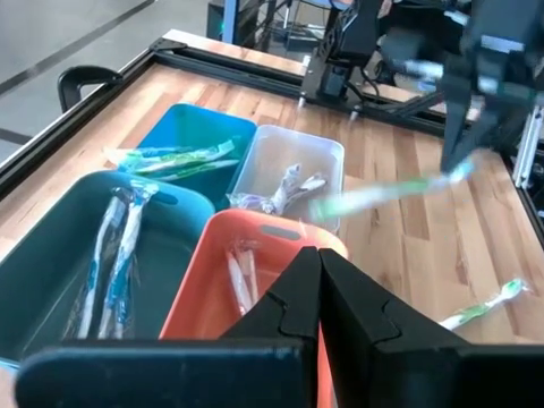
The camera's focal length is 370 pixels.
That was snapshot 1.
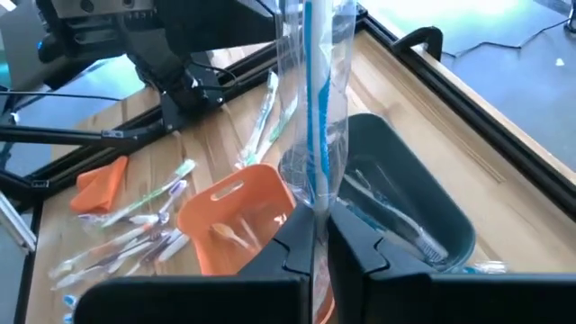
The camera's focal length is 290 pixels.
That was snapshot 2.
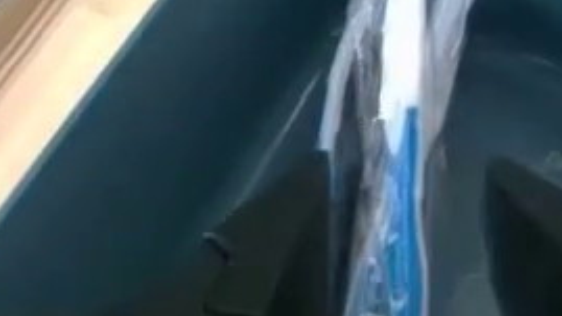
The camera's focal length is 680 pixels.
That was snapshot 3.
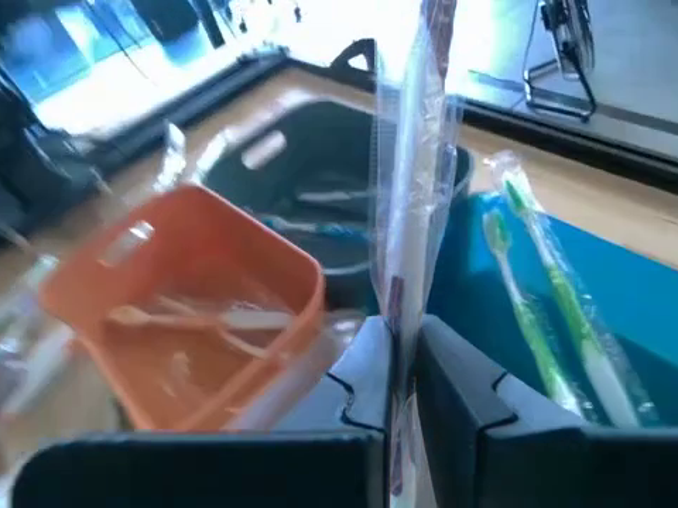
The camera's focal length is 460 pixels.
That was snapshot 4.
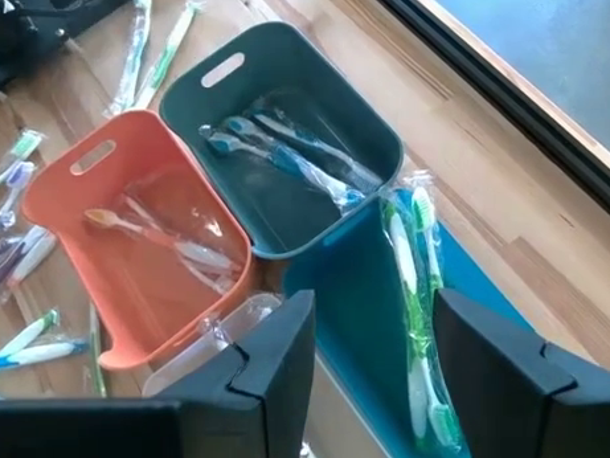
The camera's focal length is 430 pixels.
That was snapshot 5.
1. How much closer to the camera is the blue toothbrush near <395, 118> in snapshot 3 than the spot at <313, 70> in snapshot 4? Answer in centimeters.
45.8
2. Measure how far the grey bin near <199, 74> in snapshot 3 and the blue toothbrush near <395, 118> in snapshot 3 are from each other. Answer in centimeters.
5.6
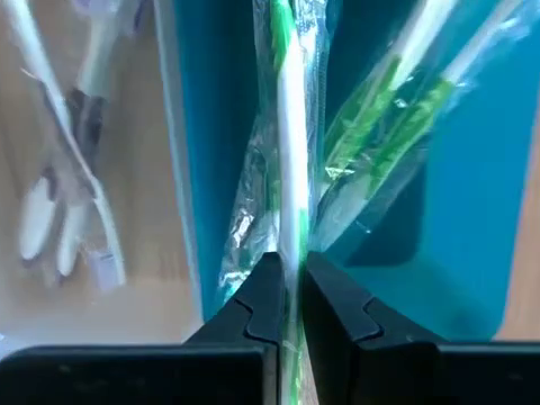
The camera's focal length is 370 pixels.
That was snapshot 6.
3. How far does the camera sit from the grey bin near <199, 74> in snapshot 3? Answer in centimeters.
19.1
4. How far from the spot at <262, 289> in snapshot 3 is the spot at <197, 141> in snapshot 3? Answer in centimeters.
13.9
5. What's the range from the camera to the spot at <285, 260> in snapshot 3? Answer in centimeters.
7.2
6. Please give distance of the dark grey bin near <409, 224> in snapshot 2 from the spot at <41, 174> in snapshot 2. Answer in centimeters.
68.8
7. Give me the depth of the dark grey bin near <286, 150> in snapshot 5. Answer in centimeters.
40.2
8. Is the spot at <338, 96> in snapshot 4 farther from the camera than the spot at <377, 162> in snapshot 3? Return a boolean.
True
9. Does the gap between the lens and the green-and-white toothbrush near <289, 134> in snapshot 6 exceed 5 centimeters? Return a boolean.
True
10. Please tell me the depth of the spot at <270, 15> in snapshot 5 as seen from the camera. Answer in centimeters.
49.9
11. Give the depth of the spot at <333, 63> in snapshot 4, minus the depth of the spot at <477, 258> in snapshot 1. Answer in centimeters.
10.0
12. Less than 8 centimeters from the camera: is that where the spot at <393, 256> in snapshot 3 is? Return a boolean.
False
